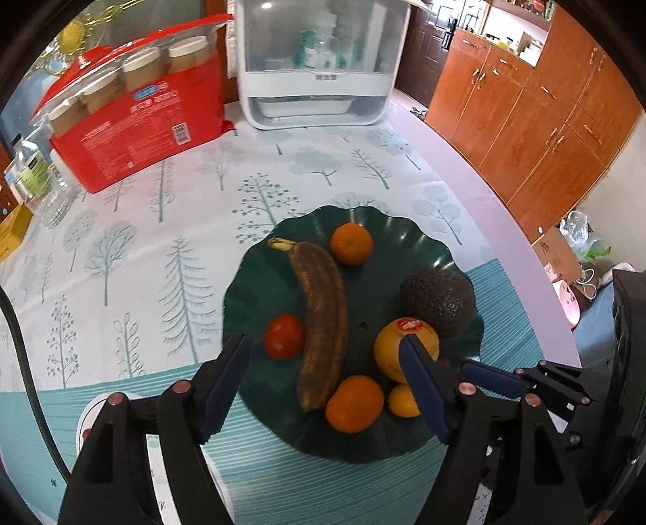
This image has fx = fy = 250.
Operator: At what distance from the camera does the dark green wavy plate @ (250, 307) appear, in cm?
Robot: I'd estimate 20.2 cm.
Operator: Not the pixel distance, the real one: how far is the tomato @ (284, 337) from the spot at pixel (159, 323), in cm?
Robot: Somewhere around 13.4 cm.
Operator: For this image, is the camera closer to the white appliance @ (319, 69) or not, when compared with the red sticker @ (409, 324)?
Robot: no
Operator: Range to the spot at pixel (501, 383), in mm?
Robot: Roughly 128 mm from the viewpoint.
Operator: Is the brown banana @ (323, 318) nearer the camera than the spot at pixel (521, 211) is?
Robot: yes
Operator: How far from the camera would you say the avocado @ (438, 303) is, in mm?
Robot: 184 mm or so.
